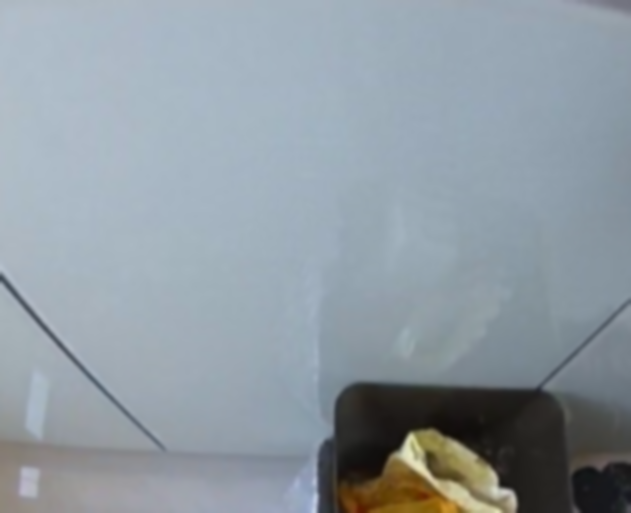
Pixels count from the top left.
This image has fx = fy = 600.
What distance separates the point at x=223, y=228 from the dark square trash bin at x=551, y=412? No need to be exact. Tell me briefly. roughly 338 millimeters
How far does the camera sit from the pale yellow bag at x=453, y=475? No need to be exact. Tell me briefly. Depth: 469 millimeters.
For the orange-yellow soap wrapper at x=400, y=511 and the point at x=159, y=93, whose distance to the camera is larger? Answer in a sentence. It's the orange-yellow soap wrapper at x=400, y=511.
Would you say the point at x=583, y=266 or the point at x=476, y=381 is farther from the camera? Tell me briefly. Probably the point at x=476, y=381.
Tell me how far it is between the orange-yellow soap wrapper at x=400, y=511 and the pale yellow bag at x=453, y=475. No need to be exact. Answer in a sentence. It's about 58 millimeters.
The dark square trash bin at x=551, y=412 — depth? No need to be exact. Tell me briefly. Roughly 469 millimeters.
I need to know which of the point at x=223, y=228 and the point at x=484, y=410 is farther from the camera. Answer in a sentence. The point at x=484, y=410 is further.
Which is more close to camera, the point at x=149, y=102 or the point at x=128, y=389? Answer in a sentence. The point at x=149, y=102 is nearer the lens.
